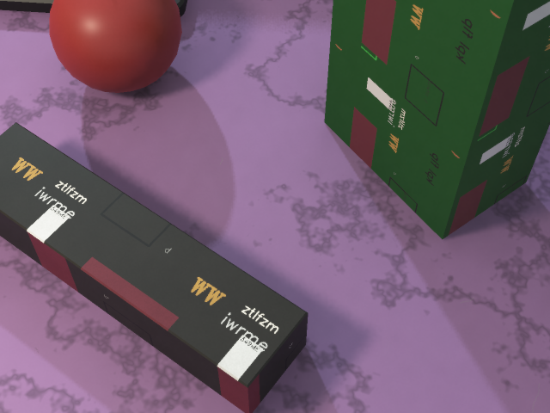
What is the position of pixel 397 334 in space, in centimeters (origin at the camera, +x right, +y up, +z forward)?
(6.1, -6.4, 42.6)

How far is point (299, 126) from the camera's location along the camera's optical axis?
503mm

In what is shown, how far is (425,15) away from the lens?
369 mm

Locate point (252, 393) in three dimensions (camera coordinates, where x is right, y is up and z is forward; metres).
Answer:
(-0.010, -0.084, 0.384)

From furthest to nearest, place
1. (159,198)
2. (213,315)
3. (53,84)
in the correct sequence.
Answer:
1. (53,84)
2. (159,198)
3. (213,315)

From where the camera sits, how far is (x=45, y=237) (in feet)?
1.368

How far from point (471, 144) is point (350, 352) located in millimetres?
117

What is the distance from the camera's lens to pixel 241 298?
0.398 metres

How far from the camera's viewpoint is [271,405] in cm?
40.5

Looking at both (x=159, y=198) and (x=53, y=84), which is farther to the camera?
(x=53, y=84)

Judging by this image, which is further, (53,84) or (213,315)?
(53,84)

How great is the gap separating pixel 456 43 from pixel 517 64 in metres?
0.027

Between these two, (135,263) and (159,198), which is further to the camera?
(159,198)

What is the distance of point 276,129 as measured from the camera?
0.501 metres

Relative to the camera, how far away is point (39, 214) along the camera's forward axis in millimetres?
424

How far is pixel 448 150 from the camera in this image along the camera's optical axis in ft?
1.339

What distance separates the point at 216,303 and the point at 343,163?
0.132 meters

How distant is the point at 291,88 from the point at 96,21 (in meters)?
0.124

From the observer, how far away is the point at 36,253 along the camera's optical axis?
43.7 centimetres

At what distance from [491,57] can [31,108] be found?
0.285 metres

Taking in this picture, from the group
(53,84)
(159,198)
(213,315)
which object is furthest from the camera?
(53,84)

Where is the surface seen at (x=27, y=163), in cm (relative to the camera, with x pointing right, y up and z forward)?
(-12.8, 2.2, 44.2)

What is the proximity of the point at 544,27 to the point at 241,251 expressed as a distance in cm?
19.1
